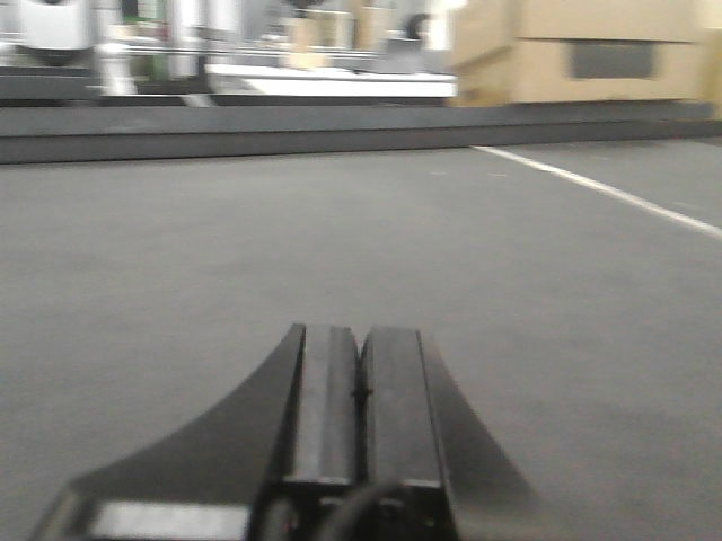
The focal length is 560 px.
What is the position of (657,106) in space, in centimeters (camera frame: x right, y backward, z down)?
(70.0, -128.0, -31.7)

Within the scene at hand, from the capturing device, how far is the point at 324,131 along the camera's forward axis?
96.0 cm

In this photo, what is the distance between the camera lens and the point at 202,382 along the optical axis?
0.354m

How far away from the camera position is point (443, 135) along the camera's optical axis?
3.461ft

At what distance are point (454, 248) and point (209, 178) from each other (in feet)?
1.234

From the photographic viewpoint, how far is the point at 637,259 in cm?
59.4

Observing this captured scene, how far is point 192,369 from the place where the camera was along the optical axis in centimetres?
36.7

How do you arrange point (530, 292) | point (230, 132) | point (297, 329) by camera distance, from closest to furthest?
point (297, 329), point (530, 292), point (230, 132)

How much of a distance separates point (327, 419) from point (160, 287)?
40.6 cm

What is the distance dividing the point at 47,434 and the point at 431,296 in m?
0.301

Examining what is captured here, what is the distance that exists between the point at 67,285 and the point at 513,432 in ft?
1.187

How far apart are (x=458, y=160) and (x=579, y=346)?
0.611 meters

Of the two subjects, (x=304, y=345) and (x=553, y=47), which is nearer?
(x=304, y=345)

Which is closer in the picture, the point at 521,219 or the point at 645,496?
the point at 645,496

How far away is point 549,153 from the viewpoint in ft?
3.525

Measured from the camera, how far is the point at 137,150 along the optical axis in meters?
0.861

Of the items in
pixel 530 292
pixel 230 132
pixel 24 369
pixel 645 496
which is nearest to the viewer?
pixel 645 496

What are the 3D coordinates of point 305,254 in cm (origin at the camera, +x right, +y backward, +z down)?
(-4.3, -56.2, 0.8)

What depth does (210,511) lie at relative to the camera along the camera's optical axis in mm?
62

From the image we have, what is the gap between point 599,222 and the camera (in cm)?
70.3

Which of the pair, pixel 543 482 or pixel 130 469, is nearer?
pixel 130 469

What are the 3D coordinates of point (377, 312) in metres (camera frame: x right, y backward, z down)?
(0.024, -0.455, 0.054)

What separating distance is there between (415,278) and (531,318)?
0.360ft
